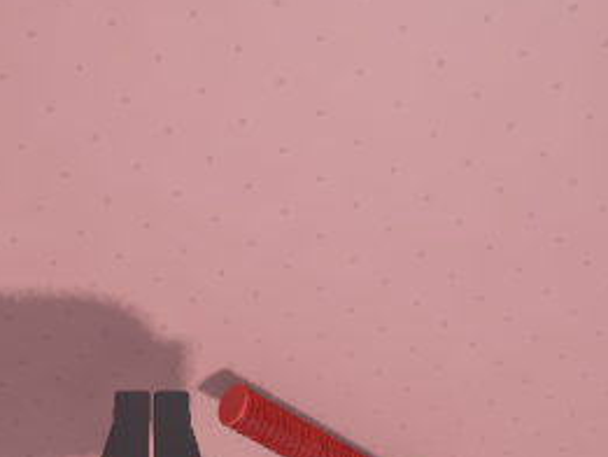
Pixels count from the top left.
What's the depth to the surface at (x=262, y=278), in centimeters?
about 13.4 cm
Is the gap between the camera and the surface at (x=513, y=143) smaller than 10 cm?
no
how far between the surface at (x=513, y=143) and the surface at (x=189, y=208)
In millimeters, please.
about 61 mm
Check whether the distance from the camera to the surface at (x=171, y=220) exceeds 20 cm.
no
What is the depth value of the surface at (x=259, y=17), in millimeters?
about 102 mm
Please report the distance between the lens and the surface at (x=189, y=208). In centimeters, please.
about 12.1 cm
